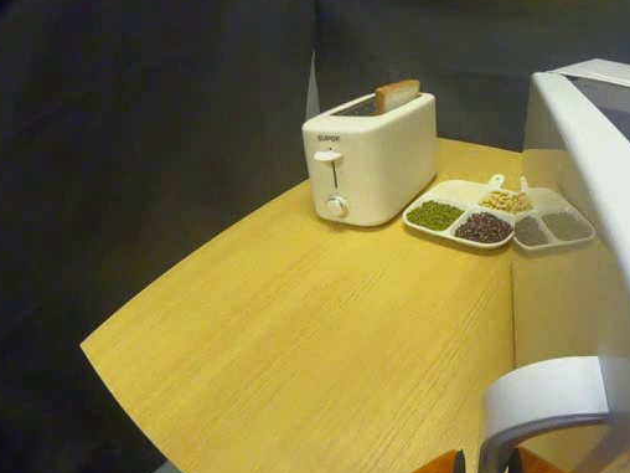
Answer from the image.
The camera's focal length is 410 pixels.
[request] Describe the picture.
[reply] A wooden tabletop with dark surroundings holds a white toaster with bread in it, a divided tray of beans, and a glossy white panel with a handle on the right.
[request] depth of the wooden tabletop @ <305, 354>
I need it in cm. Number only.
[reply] 39.7
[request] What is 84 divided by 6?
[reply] 84 divided by 6 is 14.
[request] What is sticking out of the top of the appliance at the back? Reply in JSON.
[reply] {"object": "slice of bread"}
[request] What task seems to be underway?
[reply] The gripper seems to be opening or closing something by its white handle.
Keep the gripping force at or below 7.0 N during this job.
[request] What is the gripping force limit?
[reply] The gripping force limit is 7.0 N.
